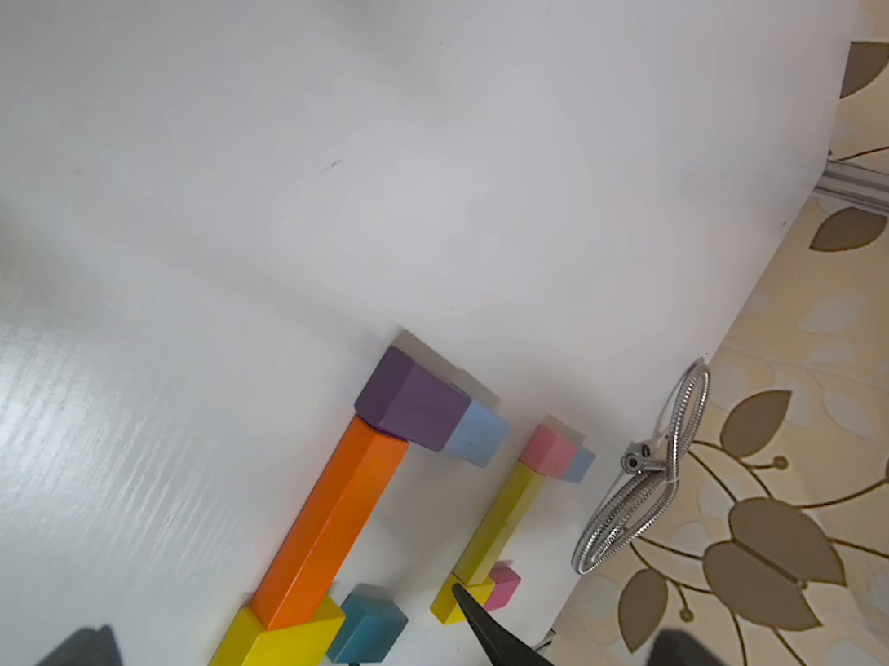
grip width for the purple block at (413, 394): 28mm
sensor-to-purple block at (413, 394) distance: 223mm
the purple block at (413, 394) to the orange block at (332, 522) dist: 60mm
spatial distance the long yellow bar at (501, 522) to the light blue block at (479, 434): 120mm
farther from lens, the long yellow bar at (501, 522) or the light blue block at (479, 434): the long yellow bar
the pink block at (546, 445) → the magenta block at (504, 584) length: 135mm
